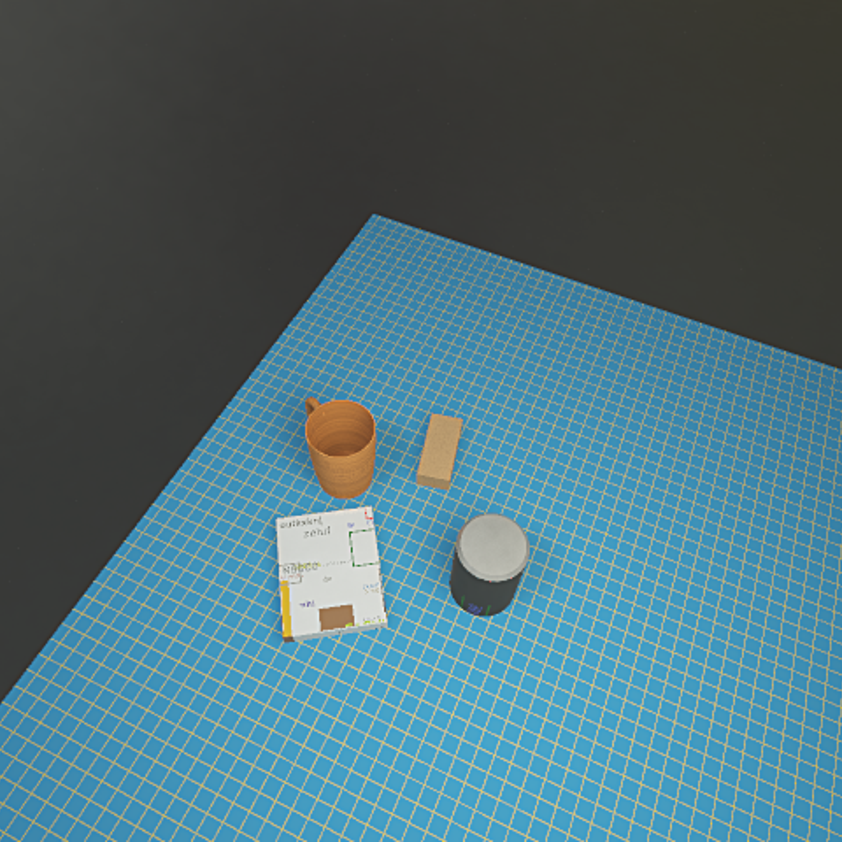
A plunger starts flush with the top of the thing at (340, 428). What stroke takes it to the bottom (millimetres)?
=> Approximately 100 mm.
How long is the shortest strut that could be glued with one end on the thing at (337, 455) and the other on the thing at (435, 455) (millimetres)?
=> Approximately 51 mm.
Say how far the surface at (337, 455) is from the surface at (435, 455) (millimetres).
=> Approximately 123 mm.
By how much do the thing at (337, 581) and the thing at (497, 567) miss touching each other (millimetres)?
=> Approximately 74 mm.
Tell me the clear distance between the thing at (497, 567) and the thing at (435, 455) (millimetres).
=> Approximately 88 mm.
